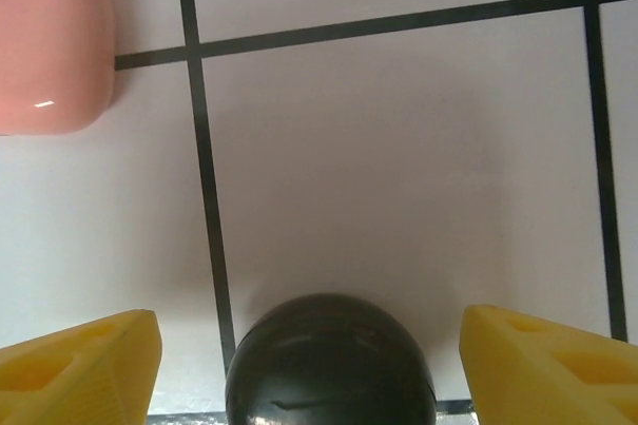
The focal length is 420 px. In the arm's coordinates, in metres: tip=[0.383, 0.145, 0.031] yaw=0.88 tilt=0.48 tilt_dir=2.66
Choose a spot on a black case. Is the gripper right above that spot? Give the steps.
Black case: at (327, 366)
Where the gripper would land: (310, 326)
Offset right in the picture ≈ 0.003 m
Offset up in the picture ≈ -0.008 m
Picture right, in the arm's axes = (cos(yaw), sin(yaw)) = (cos(0.88), sin(0.88)) = (0.637, 0.771)
Picture up, in the arm's axes = (-sin(yaw), cos(yaw)) = (-0.771, 0.637)
Move = offset right * picture right + offset up * picture up = 0.003 * (0.637, 0.771) + (-0.008) * (-0.771, 0.637) = (0.008, -0.003) m
Target = tip + move = (0.383, 0.145) + (0.008, -0.003) = (0.391, 0.142) m
Distance to move = sqrt(0.008^2 + (-0.003)^2) = 0.009 m
Lined up (within 0.02 m)? 0.009 < 0.02, so yes
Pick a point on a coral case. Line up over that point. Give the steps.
Coral case: at (25, 39)
Where the gripper would land: (310, 326)
Offset right in the picture ≈ -0.063 m
Offset up in the picture ≈ 0.066 m
Picture right, in the arm's axes = (cos(yaw), sin(yaw)) = (cos(0.88), sin(0.88)) = (0.637, 0.771)
Picture up, in the arm's axes = (-sin(yaw), cos(yaw)) = (-0.771, 0.637)
Move = offset right * picture right + offset up * picture up = -0.063 * (0.637, 0.771) + 0.066 * (-0.771, 0.637) = (-0.091, -0.007) m
Target = tip + move = (0.383, 0.145) + (-0.091, -0.007) = (0.292, 0.138) m
Distance to move = sqrt((-0.091)^2 + (-0.007)^2) = 0.091 m
Lined up to begin with (within 0.02 m)? 0.091 >= 0.02, so no
